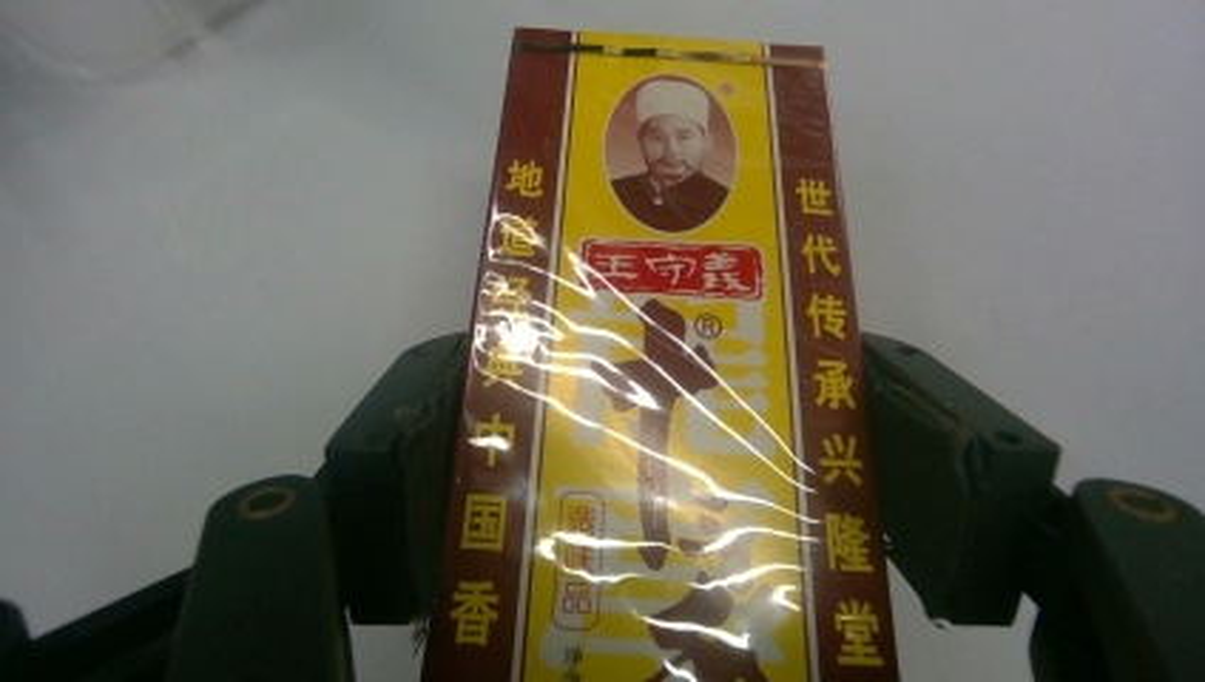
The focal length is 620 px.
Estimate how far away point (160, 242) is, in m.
0.161
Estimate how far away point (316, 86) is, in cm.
18.1
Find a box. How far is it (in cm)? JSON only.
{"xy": [663, 549], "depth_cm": 7.7}
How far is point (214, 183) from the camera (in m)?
0.168
